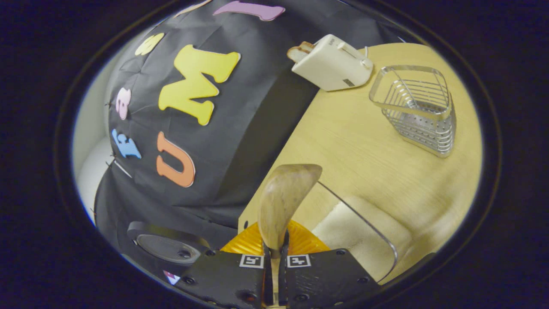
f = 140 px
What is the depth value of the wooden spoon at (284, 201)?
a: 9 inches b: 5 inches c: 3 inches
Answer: c
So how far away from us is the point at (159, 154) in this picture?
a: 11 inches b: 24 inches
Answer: b
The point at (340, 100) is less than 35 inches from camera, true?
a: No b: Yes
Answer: b
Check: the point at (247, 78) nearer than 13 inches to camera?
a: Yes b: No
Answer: b
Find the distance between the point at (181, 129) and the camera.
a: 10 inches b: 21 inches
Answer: b
